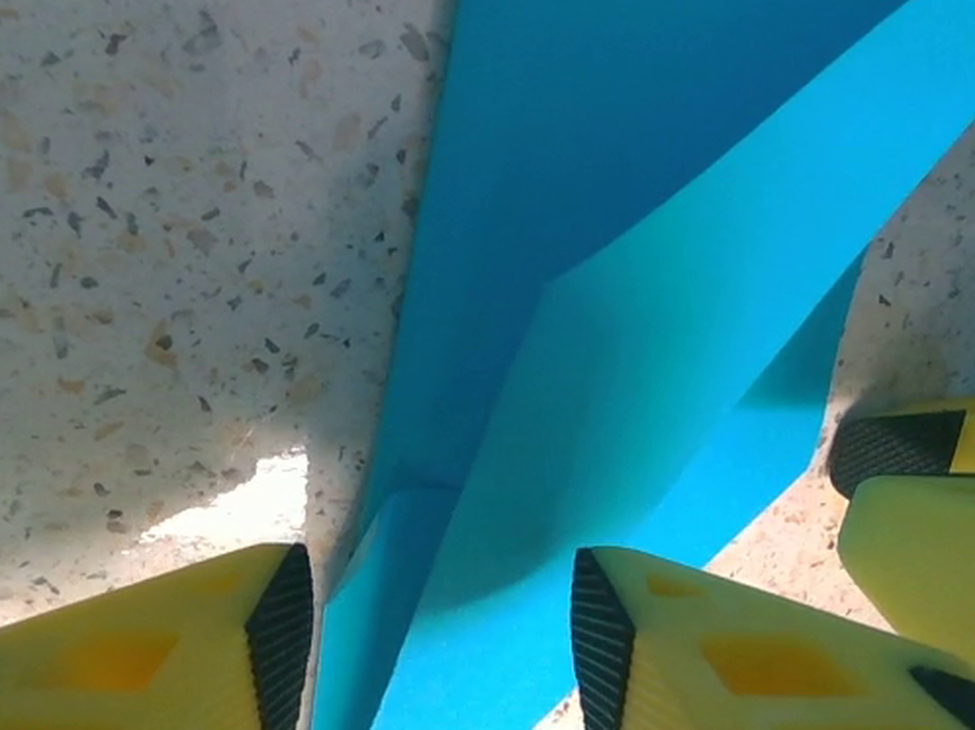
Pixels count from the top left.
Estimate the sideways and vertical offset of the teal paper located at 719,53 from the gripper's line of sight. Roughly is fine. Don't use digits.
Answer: Right thirty-nine millimetres / up fifty-five millimetres
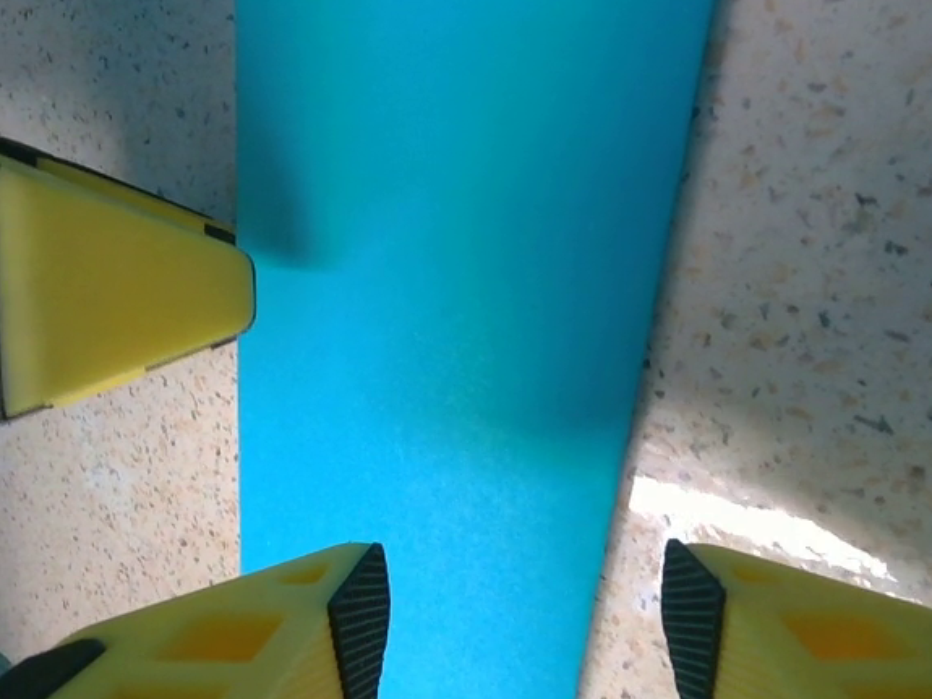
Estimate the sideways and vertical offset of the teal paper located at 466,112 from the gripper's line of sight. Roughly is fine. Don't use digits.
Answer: Left eleven millimetres / up fifty-seven millimetres
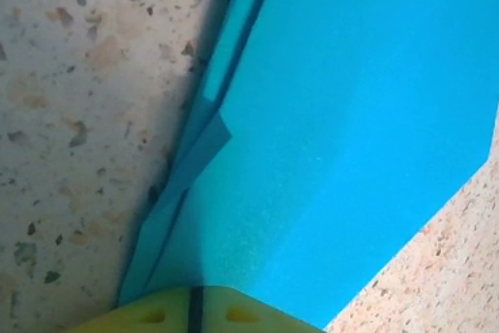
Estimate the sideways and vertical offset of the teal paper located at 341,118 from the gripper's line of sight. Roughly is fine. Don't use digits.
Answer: Right twenty-seven millimetres / up twenty-nine millimetres
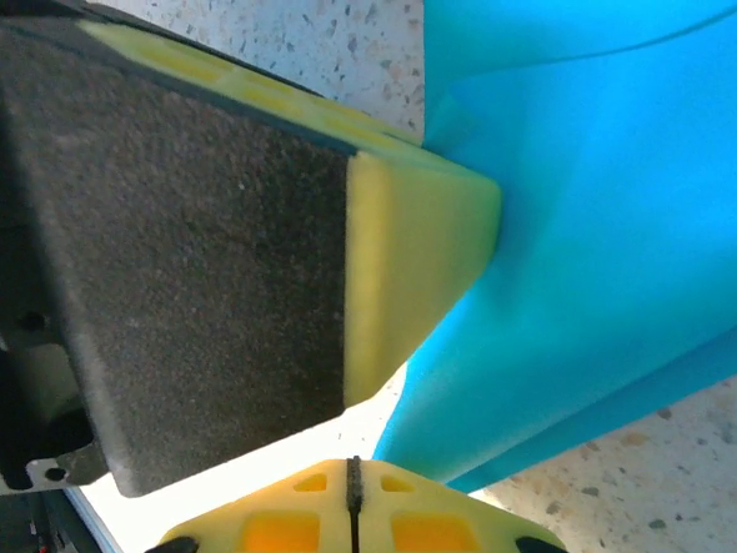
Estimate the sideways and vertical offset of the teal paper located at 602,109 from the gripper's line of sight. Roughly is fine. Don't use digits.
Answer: Right thirty-five millimetres / up sixty-seven millimetres
